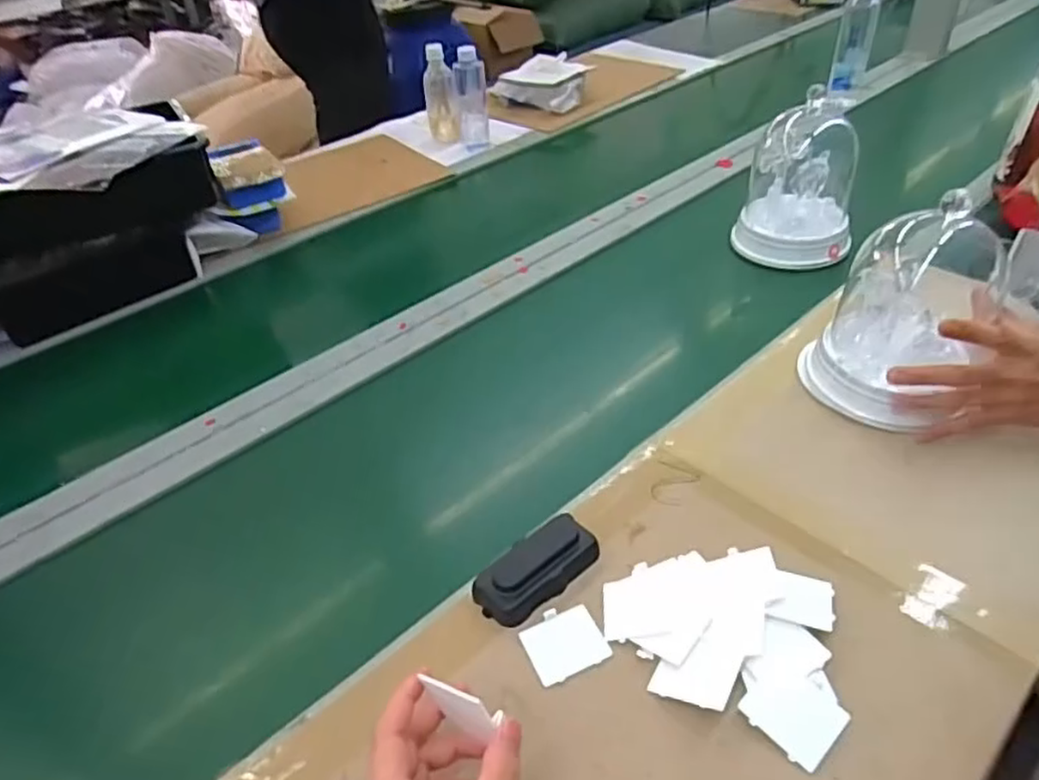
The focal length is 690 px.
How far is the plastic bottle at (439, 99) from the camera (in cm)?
132.6
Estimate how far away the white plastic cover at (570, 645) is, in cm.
51.2
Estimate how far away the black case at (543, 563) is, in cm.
55.5
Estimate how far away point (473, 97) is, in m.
1.271
